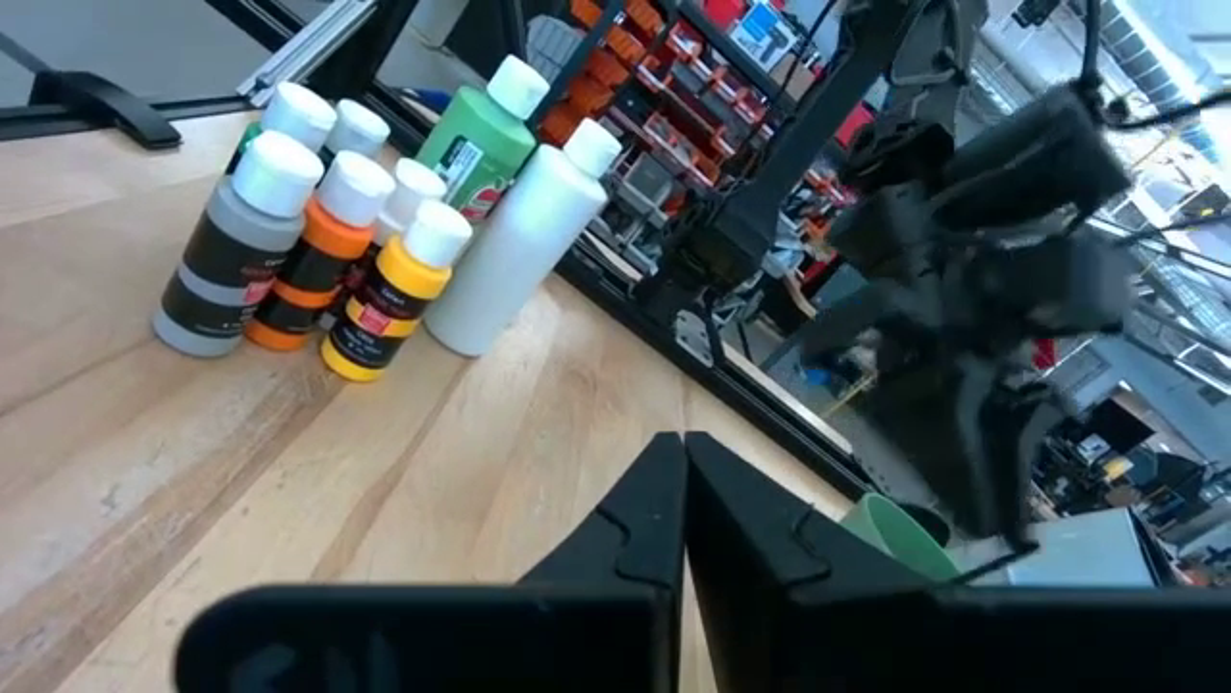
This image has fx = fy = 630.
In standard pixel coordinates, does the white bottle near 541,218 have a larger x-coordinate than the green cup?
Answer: No
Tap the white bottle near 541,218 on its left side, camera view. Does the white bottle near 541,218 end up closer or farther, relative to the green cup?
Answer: Closer
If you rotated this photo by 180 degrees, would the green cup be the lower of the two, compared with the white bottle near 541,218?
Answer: No
